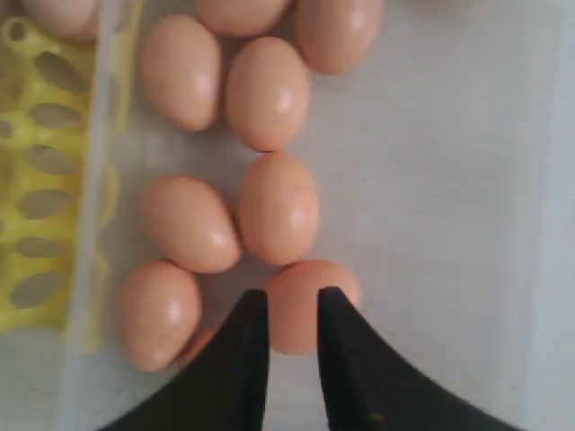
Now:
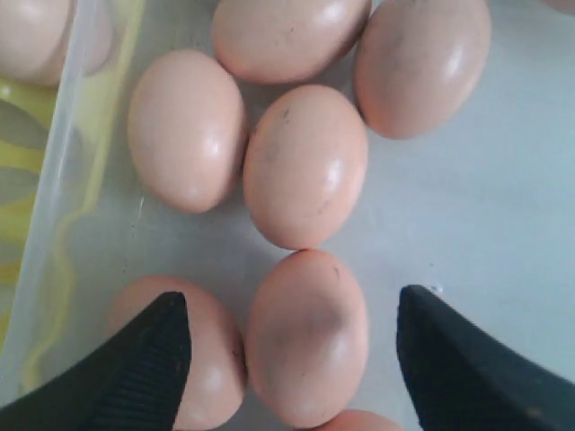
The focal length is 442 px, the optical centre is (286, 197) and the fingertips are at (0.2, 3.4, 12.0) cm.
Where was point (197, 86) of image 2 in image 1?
[188, 40]
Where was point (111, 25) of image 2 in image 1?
out of view
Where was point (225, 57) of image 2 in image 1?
[206, 21]
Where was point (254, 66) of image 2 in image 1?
[226, 26]
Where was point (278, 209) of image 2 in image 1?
[251, 122]
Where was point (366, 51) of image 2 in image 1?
[301, 13]
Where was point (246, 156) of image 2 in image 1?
[226, 91]
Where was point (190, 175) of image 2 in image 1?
[189, 104]
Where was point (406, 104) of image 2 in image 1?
[329, 48]
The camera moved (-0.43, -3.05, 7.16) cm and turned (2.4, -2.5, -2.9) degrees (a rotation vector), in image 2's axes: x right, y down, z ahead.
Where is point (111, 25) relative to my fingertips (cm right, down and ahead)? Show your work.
Same point in image 1: out of view, so can't triangulate
Depth by eye ≈ 15.6 cm
Right of the camera = (x − centre x) × depth ÷ focal length = (111 − 286) × 15.6 ÷ 442 = -6.2 cm
Down from the camera = (y − centre y) × depth ÷ focal length = (25 − 197) × 15.6 ÷ 442 = -6.1 cm
From the fingertips = (right, down, depth) − fingertips = (-6.2, -6.1, 15.6) − (0.2, 3.4, 12.0) = (-6.4, -9.5, 3.6) cm
Between the fingers? no
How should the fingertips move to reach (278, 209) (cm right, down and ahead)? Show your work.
Same point in image 1: (251, 122)
Lens distortion: small
Corrected for the turn = (251, 122) rotated by (-2.4, 2.5, 2.9) degrees = (274, 140)
Parallax in y = 140 − 209 = -69 px
Pixels from centre = 140 − 197 = -57 px
Depth = (focal length × move down − pixels from centre × move ahead) ÷ parallax = (442 × (-3.05) − (-57) × 7.16) ÷ (-69) = (-1348.1 − (-408.12)) ÷ (-69) = -939.98 ÷ (-69) = 13.6 cm
Right of the camera = (x − centre x) × depth ÷ focal length = (278 − 286) × 13.6 ÷ 442 = -0.2 cm
Down from the camera = (y − centre y) × depth ÷ focal length = (209 − 197) × 13.6 ÷ 442 = 0.4 cm
From the fingertips = (right, down, depth) − fingertips = (-0.2, 0.4, 13.6) − (0.2, 3.4, 12.0) = (-0.4, -3.0, 1.6) cm
Between the fingers? no
